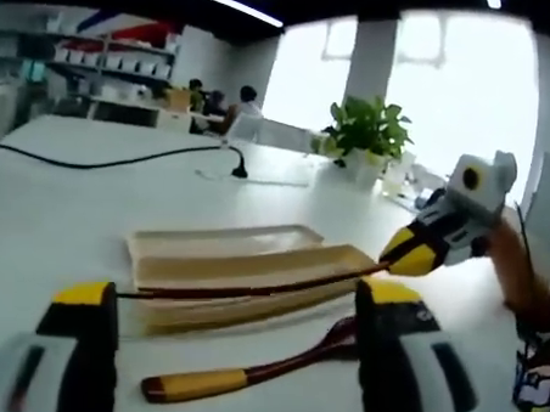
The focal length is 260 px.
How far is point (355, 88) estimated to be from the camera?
282.2 cm

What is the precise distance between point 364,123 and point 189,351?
102.7 cm

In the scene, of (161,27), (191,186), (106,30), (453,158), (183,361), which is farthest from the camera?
(161,27)

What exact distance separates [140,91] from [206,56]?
9.112 ft

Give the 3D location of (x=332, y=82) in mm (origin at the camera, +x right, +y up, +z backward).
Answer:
(853, 1682, -3179)

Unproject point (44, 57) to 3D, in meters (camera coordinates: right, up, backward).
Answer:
(-3.024, 1.883, -1.865)

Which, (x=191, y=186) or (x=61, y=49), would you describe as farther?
(x=61, y=49)

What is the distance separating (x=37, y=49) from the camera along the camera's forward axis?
167.2 cm

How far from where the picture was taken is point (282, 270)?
0.244m

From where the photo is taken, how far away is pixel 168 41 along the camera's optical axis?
3882 mm

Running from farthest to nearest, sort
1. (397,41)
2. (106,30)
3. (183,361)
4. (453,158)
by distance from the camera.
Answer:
(106,30) > (397,41) > (453,158) > (183,361)

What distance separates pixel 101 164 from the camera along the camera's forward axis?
0.342 metres

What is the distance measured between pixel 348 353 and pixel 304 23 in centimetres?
442.3

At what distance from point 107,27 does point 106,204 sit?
5291 mm

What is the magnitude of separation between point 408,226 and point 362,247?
12.4 centimetres

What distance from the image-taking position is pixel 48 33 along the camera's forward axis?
2299 mm

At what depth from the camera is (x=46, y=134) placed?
1.345 ft

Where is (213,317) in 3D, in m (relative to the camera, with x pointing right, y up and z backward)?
(-0.039, -0.077, -0.157)

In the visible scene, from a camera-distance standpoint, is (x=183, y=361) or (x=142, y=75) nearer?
(x=183, y=361)

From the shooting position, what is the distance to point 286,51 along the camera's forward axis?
3835mm

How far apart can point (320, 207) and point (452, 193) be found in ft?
0.955

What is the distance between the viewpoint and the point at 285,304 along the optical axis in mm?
193

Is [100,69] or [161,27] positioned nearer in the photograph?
[100,69]
